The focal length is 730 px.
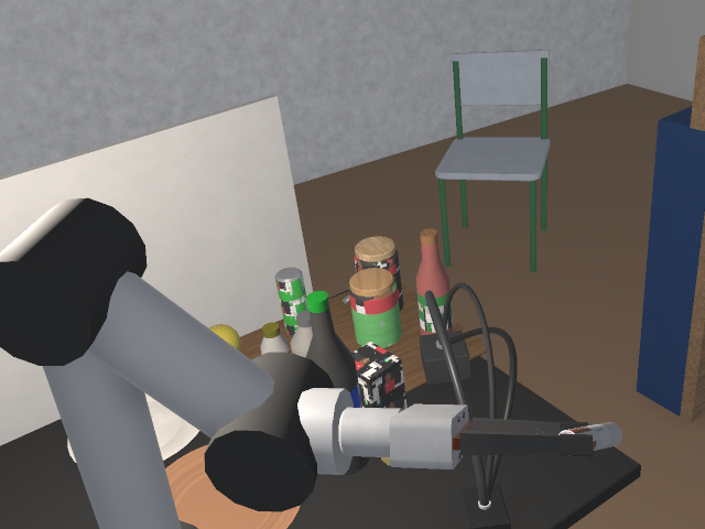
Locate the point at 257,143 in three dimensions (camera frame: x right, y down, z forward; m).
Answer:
(-0.222, -0.281, 1.708)

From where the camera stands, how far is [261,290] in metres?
1.864

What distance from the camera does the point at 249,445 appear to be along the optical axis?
0.641 meters

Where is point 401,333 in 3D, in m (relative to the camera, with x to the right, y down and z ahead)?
(0.094, 0.132, 1.402)

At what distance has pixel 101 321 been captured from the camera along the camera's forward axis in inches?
23.55

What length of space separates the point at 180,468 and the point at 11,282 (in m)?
0.661

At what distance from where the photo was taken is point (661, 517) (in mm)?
2011

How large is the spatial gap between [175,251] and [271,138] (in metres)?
0.346

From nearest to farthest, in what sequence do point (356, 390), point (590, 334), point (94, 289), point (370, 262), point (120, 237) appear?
point (94, 289)
point (120, 237)
point (356, 390)
point (370, 262)
point (590, 334)

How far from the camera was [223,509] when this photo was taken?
1.085 meters

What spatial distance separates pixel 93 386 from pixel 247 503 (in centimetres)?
17.7

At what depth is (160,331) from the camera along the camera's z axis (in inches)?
24.59

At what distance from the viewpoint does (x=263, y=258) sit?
1833mm

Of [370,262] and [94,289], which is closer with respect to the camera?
[94,289]

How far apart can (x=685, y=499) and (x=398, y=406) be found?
1301 mm

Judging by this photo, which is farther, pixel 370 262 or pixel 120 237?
pixel 370 262

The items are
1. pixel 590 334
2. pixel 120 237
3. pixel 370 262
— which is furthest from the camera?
pixel 590 334

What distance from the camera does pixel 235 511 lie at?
1.078m

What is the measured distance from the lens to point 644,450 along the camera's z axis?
2.227 metres

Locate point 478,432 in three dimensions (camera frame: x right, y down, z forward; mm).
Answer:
(105, 139, 608)

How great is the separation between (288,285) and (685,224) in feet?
4.060

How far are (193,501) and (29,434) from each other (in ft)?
1.286

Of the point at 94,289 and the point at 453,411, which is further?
the point at 453,411
